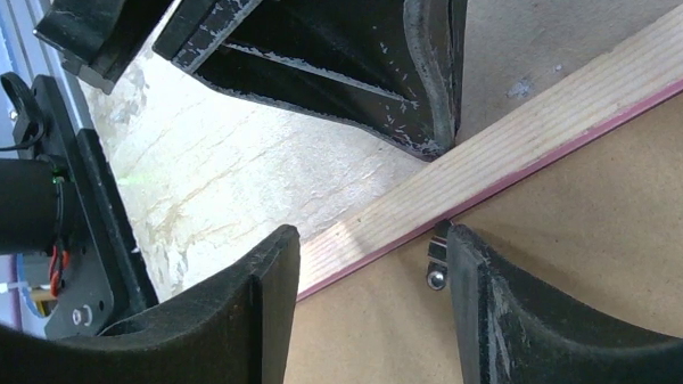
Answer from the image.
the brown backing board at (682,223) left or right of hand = Right.
